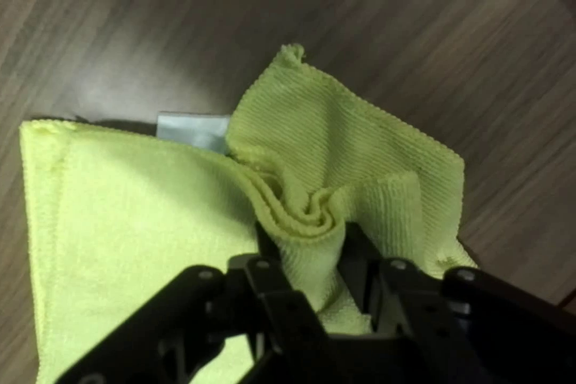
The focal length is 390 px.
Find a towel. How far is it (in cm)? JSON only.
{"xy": [145, 204], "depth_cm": 17.5}
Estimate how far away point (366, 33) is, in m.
0.16
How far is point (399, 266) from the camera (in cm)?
12.7
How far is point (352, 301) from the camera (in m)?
0.16
